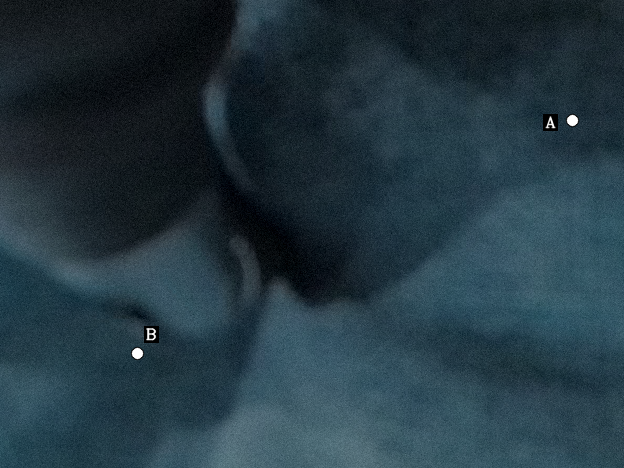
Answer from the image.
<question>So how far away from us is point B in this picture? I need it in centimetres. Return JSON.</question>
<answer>{"value_cm": 10.5}</answer>
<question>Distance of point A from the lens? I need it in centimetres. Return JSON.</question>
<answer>{"value_cm": 8.2}</answer>
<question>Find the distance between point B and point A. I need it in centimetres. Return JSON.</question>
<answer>{"value_cm": 7.2}</answer>
